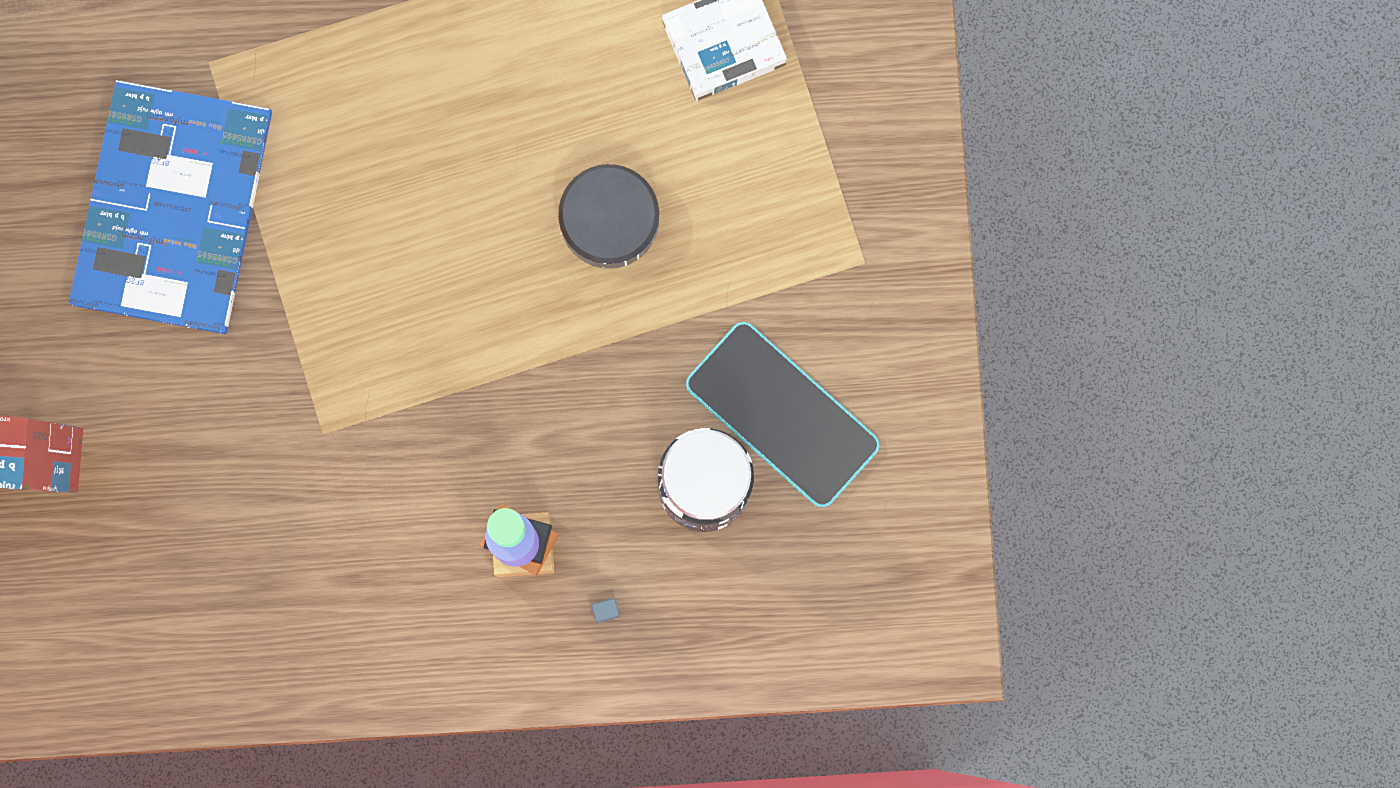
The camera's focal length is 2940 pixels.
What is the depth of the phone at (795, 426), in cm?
247.6
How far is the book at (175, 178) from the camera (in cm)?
249.3
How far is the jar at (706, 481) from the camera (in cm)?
239.8
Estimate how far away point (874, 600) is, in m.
2.48
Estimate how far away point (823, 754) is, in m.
3.27
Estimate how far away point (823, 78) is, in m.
2.52
